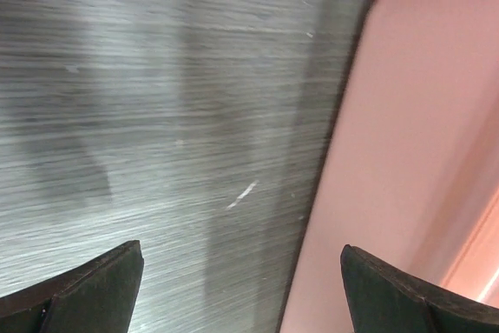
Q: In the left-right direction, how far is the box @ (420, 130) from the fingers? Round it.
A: Right by 0.08 m.
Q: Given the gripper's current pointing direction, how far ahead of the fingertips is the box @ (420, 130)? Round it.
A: 0.05 m.
